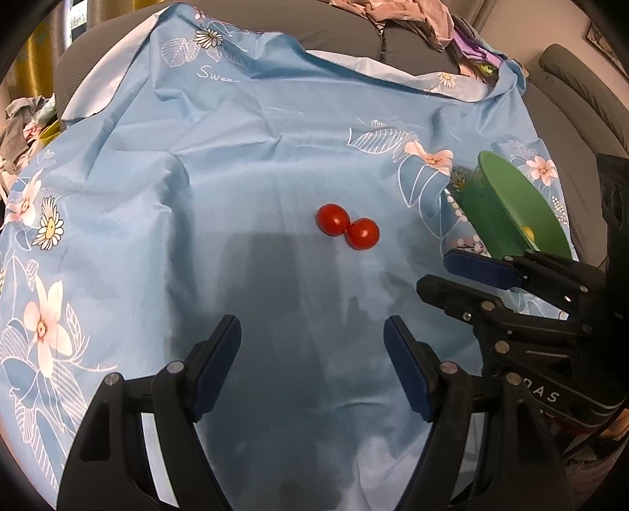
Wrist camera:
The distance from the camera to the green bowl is 176 millimetres.
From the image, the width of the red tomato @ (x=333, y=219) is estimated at 26 millimetres.
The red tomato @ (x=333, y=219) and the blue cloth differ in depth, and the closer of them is the blue cloth.
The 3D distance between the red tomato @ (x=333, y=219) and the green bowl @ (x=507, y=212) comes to 173 millimetres.
